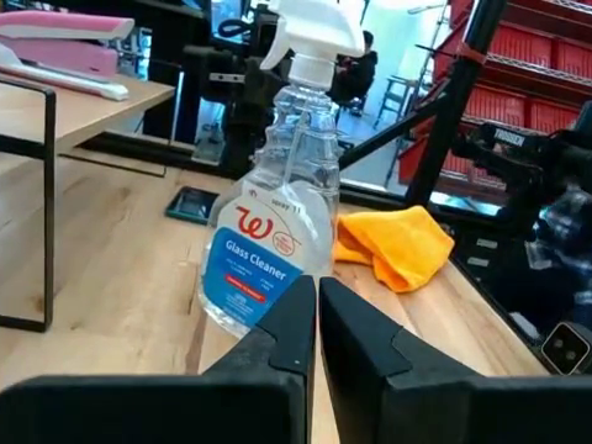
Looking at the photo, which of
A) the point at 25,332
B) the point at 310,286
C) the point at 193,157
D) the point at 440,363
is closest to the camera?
the point at 440,363

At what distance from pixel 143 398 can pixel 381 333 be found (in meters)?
0.048

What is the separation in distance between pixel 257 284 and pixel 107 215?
26.4 centimetres

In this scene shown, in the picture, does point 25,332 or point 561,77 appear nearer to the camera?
point 25,332

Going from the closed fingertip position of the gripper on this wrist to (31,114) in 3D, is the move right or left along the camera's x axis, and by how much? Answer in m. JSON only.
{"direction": "left", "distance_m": 0.175}

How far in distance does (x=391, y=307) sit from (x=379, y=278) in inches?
2.25

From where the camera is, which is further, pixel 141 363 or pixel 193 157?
pixel 193 157

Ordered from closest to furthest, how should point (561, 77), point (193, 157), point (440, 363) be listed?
1. point (440, 363)
2. point (193, 157)
3. point (561, 77)

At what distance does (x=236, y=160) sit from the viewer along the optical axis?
2.359 feet

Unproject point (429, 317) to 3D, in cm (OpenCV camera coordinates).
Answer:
(15.4, 11.1, 46.5)

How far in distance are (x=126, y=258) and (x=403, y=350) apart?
1.321 feet

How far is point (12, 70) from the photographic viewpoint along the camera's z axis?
1.324 ft

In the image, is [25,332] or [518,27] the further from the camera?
[518,27]

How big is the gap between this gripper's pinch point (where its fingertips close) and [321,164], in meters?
0.224

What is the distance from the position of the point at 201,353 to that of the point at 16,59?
362 millimetres

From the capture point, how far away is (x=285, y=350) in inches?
2.52

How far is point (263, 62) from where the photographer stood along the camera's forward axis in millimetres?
521

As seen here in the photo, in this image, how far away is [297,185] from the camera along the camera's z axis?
12.53 inches

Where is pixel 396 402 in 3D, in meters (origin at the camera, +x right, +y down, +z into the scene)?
(0.014, 0.024, 0.054)

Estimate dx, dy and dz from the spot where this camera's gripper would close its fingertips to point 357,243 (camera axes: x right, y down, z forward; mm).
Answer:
(75, 9, 429)

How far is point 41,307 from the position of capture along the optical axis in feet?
1.057

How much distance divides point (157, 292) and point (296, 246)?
155 millimetres

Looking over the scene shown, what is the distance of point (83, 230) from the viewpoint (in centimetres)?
44.4

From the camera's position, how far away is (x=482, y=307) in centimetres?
52.2

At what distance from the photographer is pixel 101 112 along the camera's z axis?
13.80 inches

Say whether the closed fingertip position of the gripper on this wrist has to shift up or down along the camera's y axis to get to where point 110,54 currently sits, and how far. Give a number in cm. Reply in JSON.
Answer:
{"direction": "up", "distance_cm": 19.6}

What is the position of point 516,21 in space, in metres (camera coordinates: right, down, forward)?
(0.691, -0.630, 1.272)
